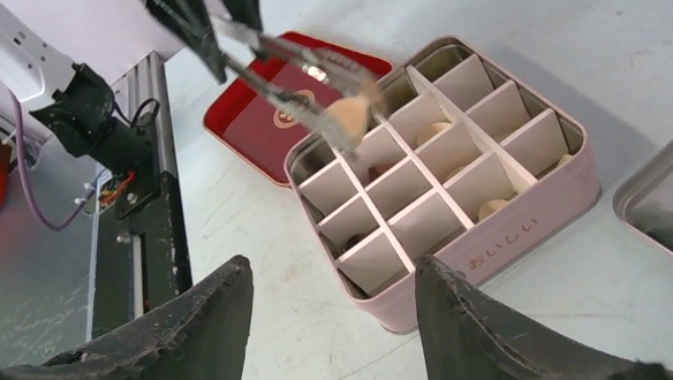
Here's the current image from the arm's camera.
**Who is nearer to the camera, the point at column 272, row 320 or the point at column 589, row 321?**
The point at column 589, row 321.

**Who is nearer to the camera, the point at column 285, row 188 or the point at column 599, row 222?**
The point at column 599, row 222.

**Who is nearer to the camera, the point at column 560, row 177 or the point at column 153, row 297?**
The point at column 560, row 177.

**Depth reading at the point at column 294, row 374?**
About 0.374 m.

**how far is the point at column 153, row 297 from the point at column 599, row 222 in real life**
About 0.420 m.

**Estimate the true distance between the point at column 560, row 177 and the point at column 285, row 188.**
About 0.278 m.

